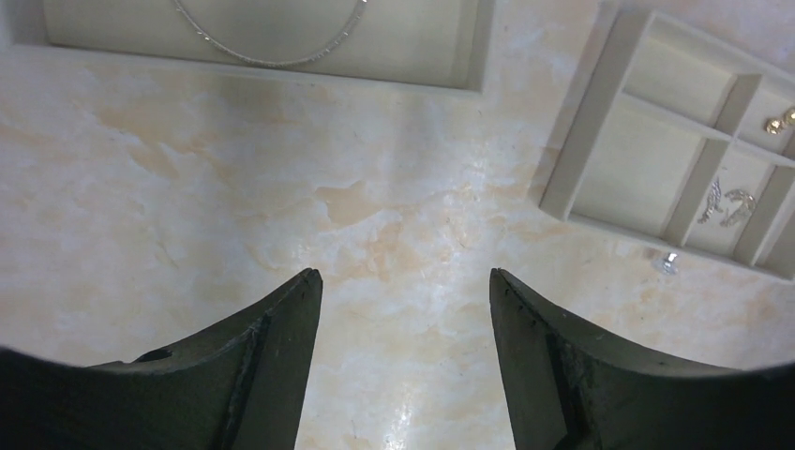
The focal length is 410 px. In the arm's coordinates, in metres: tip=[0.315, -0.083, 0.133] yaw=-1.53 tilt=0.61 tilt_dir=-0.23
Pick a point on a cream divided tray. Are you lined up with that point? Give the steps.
Cream divided tray: pixel (682, 98)
Spot straight below the gripper: (370, 203)
Error right in the picture ≈ 0.221 m
Error up in the picture ≈ 0.067 m
Picture right, in the arm's axes = (cos(yaw), sin(yaw)) = (cos(-1.53), sin(-1.53)) = (0.041, -0.999)
Picture up, in the arm's axes = (-sin(yaw), cos(yaw)) = (0.999, 0.041)
Move = error right × picture right + error up × picture up = 0.221 × (0.041, -0.999) + 0.067 × (0.999, 0.041) = (0.076, -0.218) m
Goal = tip + move = (0.315, -0.083) + (0.076, -0.218) = (0.391, -0.301) m
Length of the move = √(0.076² + (-0.218)²) = 0.231 m
Lined up (within 0.02 m)? 0.231 ≥ 0.02, so no
